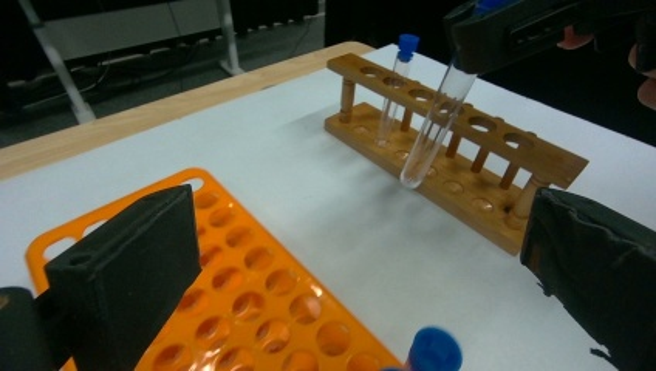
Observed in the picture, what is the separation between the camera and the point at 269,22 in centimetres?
236.6

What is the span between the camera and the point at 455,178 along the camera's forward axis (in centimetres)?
32.5

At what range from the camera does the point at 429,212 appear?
311mm

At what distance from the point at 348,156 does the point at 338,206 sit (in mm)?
74

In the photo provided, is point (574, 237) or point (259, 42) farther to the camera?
point (259, 42)

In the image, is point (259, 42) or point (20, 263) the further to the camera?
point (259, 42)

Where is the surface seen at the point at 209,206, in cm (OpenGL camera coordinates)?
(-8.7, -1.5, -24.8)

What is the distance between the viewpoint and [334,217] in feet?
0.99

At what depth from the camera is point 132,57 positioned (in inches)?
75.51

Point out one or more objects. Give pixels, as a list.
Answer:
- wooden rack (497, 164)

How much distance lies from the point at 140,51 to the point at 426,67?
6.405ft

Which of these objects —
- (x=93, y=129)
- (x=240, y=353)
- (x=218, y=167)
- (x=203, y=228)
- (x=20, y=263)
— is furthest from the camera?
(x=93, y=129)

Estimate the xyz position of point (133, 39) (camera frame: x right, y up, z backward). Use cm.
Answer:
(-87.1, 66.0, -149.6)

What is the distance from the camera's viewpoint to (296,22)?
2.50 m

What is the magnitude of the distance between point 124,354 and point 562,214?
0.09 m

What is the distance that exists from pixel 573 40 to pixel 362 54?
17.92 inches

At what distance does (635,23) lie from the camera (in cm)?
12.5

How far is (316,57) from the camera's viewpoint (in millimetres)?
603
